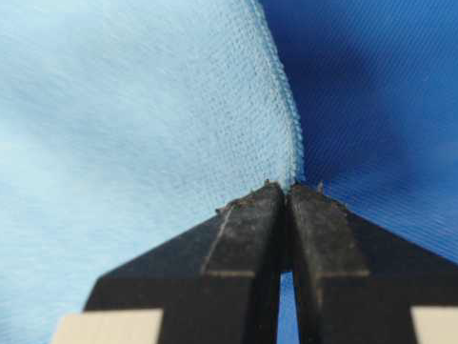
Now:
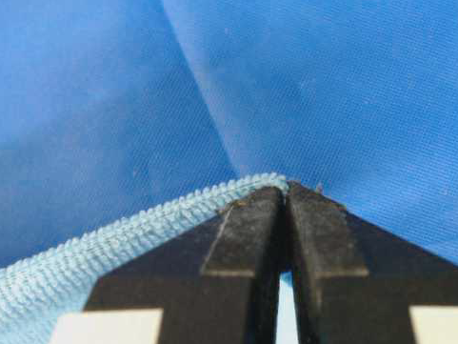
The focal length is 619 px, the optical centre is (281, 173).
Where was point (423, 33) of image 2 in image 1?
out of view
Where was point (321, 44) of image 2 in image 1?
out of view
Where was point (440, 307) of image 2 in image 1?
on the gripper
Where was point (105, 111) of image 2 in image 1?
out of view
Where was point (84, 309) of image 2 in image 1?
on the gripper
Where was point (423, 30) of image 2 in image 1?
out of view
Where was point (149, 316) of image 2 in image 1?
on the gripper
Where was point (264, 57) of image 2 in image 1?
out of view
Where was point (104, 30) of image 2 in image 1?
out of view
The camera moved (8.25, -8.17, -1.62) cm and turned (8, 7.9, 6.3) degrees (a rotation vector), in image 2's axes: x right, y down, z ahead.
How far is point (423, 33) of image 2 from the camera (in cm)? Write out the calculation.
Match in image 1: out of view, so can't triangulate
Depth: about 27.4 cm
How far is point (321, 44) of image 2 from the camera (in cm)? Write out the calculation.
Match in image 1: out of view, so can't triangulate
Depth: about 27.0 cm
